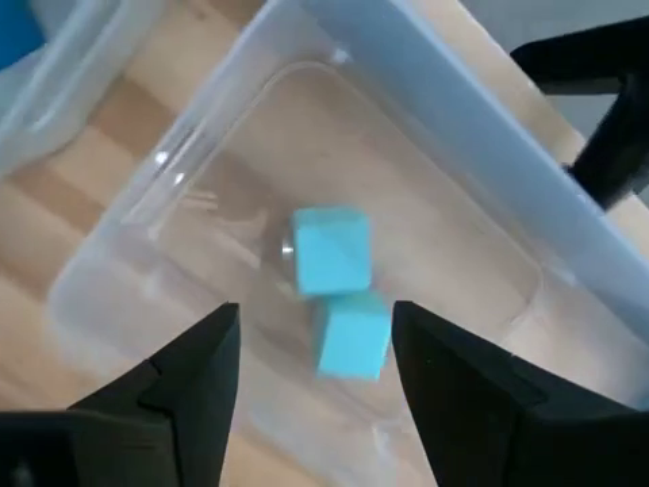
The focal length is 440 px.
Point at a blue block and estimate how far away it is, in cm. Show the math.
Location: (330, 229)
Edges: (295, 253), (370, 248)
Size in pixels = sqrt((370 - 295)^2 + (253 - 248)^2) = 75 px
Physical size ≈ 3.0 cm
Depth = focal length * physical size / size in pixels = 440 * 3.0 / 75 = 17.6 cm
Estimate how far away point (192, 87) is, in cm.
19.0
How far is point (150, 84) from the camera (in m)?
0.192
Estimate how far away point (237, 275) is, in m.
0.221
